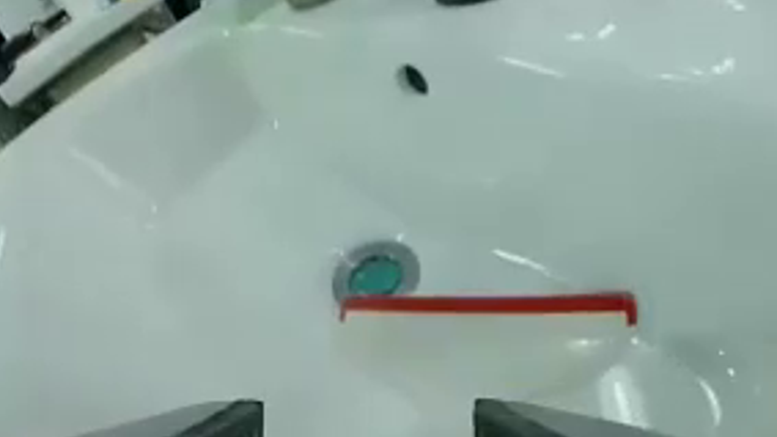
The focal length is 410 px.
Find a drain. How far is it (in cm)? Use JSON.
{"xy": [383, 267], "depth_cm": 27.0}
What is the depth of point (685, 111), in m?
0.13
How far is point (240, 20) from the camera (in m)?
0.35
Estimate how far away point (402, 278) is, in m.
0.26
